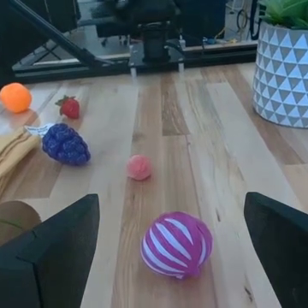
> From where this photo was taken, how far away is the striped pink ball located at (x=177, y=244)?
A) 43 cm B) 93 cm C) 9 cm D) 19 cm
D)
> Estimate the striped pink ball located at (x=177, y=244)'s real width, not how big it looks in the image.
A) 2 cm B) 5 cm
B)
